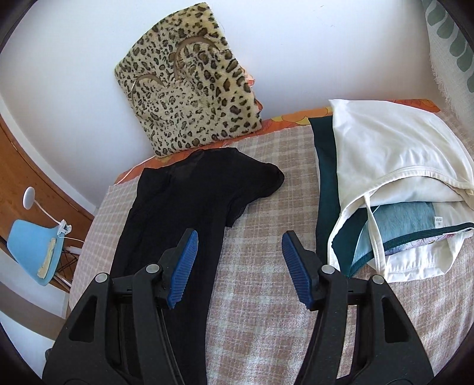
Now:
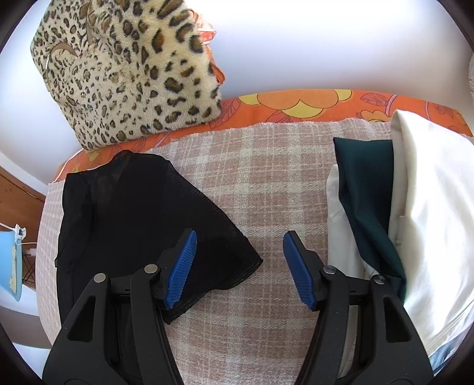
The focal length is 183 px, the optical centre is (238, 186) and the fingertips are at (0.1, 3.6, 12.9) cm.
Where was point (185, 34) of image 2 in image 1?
[241, 82]
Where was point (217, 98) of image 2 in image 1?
[259, 118]
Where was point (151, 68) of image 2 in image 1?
[222, 99]
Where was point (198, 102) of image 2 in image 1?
[249, 119]
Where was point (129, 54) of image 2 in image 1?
[207, 90]
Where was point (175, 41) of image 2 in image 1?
[236, 85]
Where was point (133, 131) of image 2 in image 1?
[205, 138]
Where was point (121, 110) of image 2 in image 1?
[197, 125]
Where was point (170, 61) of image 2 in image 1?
[233, 96]
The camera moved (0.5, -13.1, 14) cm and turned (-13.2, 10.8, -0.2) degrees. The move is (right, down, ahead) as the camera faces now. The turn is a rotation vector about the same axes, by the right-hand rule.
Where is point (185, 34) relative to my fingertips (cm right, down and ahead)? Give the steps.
In image 1: (241, 82)
Lens distortion: too large to triangulate
Estimated depth ≈ 13.8 cm
Right of the camera ≈ -5.7 cm
Down from the camera ≈ -16.2 cm
Offset = (right, down, depth) − fingertips = (-5.7, -16.2, 13.8) − (0.1, 3.6, 12.9) = (-5.8, -19.8, 0.9) cm
Would the fingertips close on that exact spot? no
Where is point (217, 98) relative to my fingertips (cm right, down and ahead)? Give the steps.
In image 1: (259, 118)
Lens distortion: small
Without the rotation = (259, 118) rotated by (13.2, -10.8, 0.2) degrees = (225, 65)
Disparity in y = 65 − 98 = -33 px
Pixels from centre = 65 − 186 = -121 px
Depth = (focal length × move down − pixels from centre × move ahead) ÷ disparity = (183 × (-13.1) − (-121) × 14) ÷ (-33) = (-2397.3 − (-1694)) ÷ (-33) = -703.3 ÷ (-33) = 21.3 cm
Right of the camera ≈ -2.7 cm
Down from the camera ≈ -11.3 cm
Offset = (right, down, depth) − fingertips = (-2.7, -11.3, 21.3) − (0.1, 3.6, 12.9) = (-2.8, -14.9, 8.4) cm
Would the fingertips close on that exact spot? no
